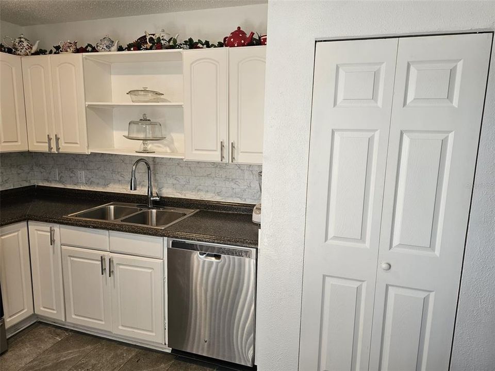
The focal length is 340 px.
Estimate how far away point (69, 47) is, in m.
2.592
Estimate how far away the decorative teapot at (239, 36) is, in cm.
221.3
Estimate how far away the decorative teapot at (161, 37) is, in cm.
243.4
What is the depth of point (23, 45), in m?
2.697
